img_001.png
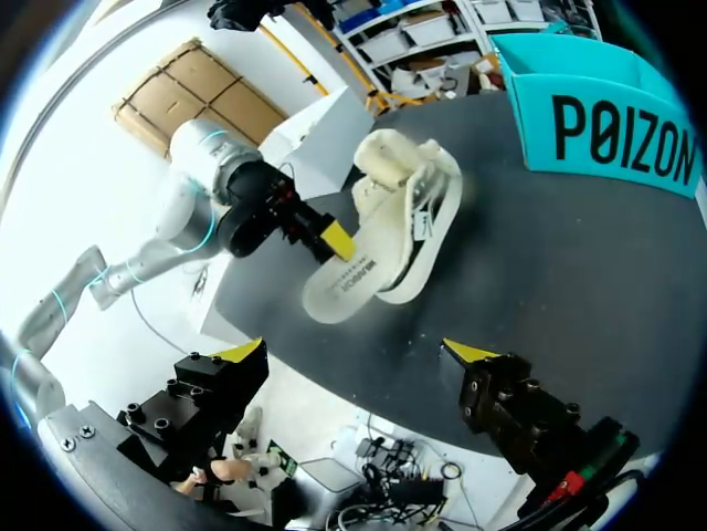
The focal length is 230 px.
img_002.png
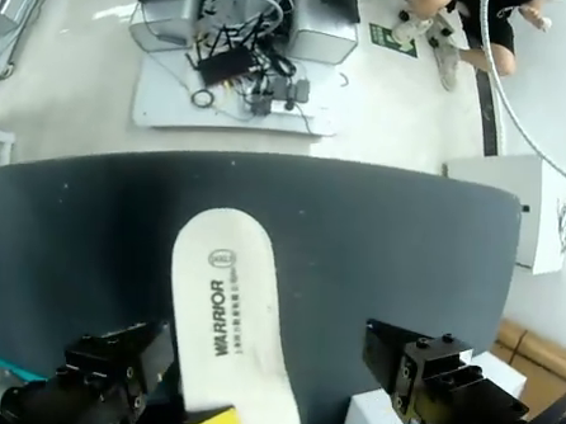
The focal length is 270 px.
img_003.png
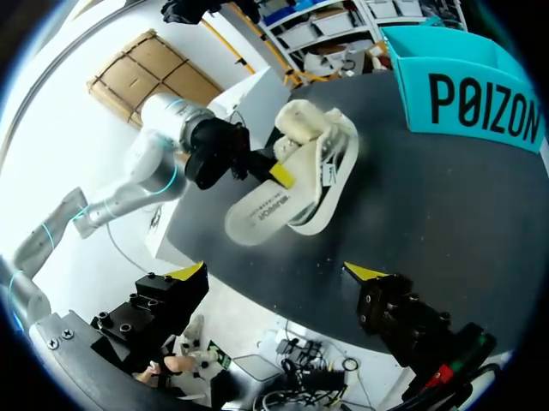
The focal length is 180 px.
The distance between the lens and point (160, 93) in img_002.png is 866 mm.
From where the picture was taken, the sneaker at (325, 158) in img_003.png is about 263 mm away.
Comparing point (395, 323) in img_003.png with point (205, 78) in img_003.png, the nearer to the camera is point (395, 323) in img_003.png.
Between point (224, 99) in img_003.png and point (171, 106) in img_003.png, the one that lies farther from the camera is point (224, 99) in img_003.png.
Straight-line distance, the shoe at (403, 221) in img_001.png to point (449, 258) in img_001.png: 81 mm.
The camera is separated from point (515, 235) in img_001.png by 239 mm.
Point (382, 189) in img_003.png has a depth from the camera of 255 mm.
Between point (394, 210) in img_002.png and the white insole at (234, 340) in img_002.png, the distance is 277 mm.
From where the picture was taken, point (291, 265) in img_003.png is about 288 mm away.
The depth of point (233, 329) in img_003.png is 1074 mm.
